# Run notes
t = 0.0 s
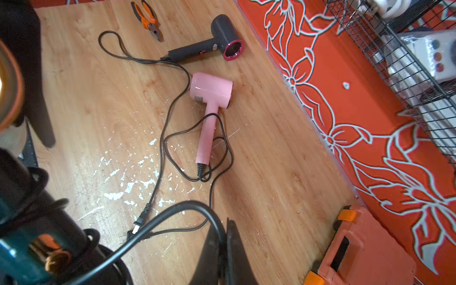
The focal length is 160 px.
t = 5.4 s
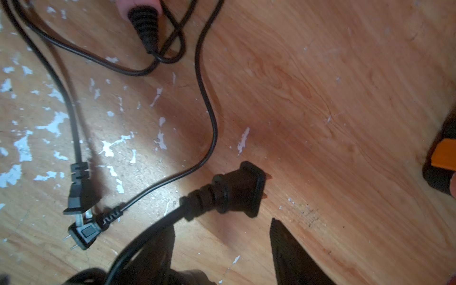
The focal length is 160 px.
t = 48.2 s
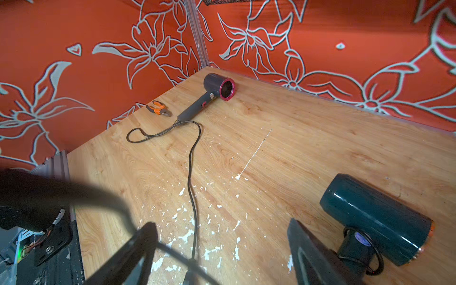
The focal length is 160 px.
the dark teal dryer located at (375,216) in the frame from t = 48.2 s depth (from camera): 0.224 m.
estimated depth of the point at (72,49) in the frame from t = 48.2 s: 0.537 m.
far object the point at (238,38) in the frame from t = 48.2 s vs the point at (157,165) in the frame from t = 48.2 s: The point at (238,38) in the frame from t = 48.2 s.
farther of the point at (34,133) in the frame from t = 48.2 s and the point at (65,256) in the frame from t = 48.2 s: The point at (34,133) in the frame from t = 48.2 s.
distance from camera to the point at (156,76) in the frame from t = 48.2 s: 0.758 m.
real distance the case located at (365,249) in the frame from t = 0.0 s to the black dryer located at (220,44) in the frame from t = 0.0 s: 0.650 m.
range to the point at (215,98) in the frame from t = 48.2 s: 0.635 m.
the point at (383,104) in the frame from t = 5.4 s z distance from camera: 0.193 m.
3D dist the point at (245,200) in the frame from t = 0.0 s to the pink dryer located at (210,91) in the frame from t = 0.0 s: 0.283 m.
